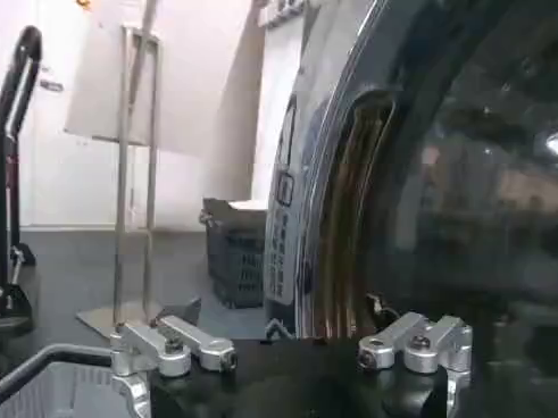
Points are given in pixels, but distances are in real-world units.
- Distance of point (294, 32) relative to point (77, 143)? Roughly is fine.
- approximately 1.9 meters
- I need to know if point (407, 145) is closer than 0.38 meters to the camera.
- yes
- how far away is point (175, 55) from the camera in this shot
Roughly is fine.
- approximately 1.4 meters
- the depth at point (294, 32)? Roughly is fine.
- approximately 1.8 meters
